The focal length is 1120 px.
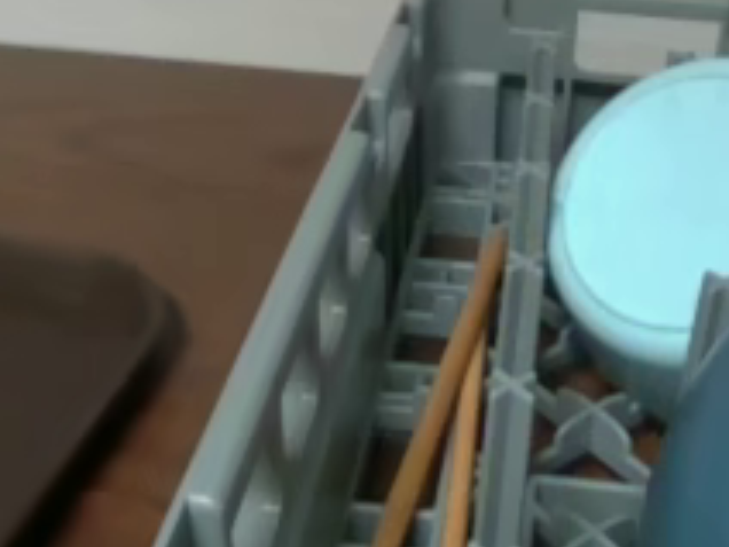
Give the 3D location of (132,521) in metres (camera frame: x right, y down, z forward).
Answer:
(-0.068, 0.073, 0.342)

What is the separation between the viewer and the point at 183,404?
0.389 m

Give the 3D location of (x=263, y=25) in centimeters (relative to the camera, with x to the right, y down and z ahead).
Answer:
(-5.5, -13.8, 62.1)

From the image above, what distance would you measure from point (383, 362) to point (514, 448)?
10.5cm

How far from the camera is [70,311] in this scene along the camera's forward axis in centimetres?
43.1

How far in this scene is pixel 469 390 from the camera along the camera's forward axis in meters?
0.354

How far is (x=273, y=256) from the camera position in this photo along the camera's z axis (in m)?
0.470

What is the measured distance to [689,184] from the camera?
12.68 inches

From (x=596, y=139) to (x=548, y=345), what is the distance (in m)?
0.075

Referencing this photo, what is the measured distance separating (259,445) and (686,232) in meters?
0.147

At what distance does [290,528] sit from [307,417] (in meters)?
0.028

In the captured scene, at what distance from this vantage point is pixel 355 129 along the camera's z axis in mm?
350

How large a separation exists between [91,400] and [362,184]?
0.125 metres

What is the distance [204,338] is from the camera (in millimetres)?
420

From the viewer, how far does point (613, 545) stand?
0.302m

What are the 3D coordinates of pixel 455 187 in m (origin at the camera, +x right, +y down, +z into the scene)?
(0.041, -0.038, 0.485)

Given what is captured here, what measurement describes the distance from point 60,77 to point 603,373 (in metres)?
0.390

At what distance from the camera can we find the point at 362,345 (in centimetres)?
34.0
